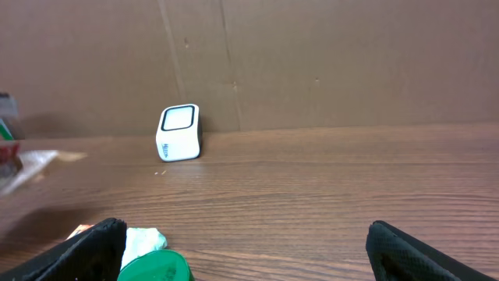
Distance from the jaw tips to the green lid along the approach axis (centimetres)? Tell me briefly.
Answer: 7.4 cm in the pointing direction.
Camera view: the green lid left or right of the gripper? Tell me briefly.
Answer: Left, I think.
In the eye-in-hand camera, how far vertically is the green lid from the gripper's approach line (centimetres)? Tell me briefly.
Answer: Moving 11.1 cm down aligns it.
